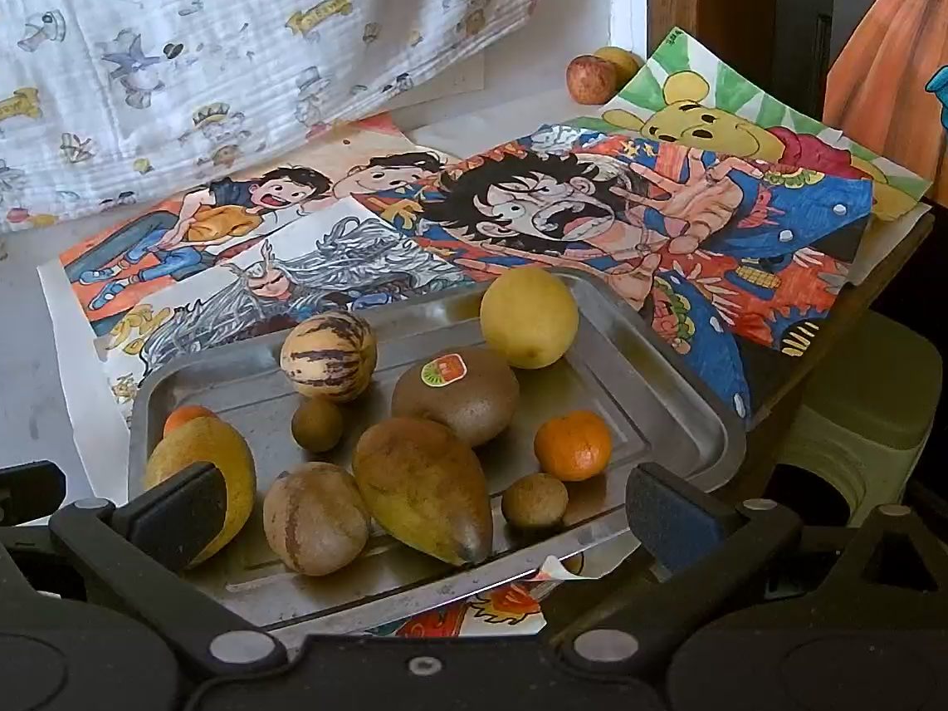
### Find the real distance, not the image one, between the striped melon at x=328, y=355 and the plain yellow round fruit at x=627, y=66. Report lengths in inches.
24.7

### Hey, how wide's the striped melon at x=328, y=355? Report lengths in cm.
5.2

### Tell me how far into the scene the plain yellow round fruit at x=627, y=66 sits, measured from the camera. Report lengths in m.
0.737

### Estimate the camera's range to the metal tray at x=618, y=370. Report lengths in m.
0.350

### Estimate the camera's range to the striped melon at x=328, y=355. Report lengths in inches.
12.8

